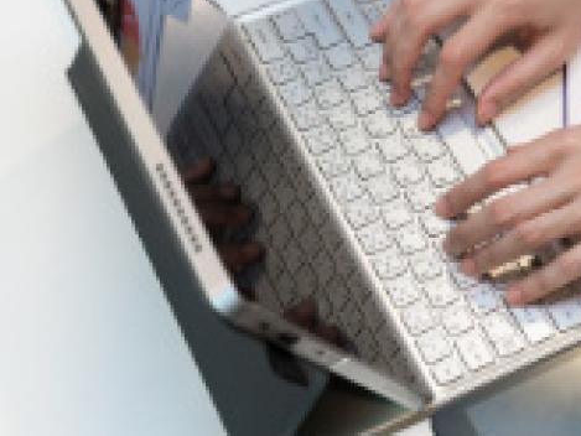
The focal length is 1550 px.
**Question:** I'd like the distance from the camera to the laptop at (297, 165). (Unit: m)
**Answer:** about 0.760m

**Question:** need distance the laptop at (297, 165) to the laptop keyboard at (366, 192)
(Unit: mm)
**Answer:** about 37mm

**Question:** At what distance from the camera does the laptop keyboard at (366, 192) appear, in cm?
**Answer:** about 75.3cm

